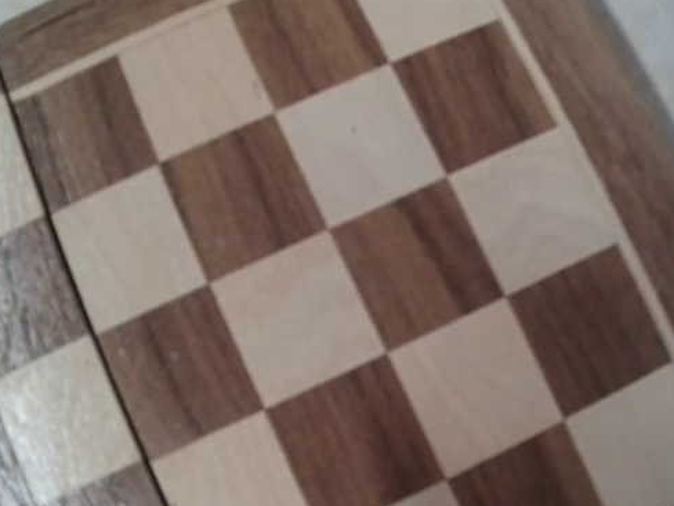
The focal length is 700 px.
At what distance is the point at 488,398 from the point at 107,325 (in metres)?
0.09

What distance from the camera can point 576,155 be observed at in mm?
161

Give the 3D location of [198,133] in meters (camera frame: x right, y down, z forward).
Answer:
(-0.032, -0.028, 0.162)

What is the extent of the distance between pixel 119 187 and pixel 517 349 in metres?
0.10

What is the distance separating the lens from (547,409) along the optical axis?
0.497 feet

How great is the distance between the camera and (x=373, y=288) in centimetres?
15.6

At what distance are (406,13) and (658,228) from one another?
0.08 m

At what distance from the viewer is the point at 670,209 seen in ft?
0.52

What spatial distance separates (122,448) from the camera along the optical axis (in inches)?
5.95

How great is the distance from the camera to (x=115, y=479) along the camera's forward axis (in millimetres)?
150

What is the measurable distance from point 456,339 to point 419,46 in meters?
0.07

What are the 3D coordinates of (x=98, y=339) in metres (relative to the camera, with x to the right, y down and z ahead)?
(-0.054, 0.020, 0.155)

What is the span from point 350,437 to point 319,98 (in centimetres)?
7.8

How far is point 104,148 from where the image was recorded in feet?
0.53

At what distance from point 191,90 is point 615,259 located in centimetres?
10.7

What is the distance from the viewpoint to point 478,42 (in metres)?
0.17

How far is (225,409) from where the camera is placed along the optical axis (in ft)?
0.50

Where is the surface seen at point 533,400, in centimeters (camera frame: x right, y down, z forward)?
(4.4, 3.3, 15.2)
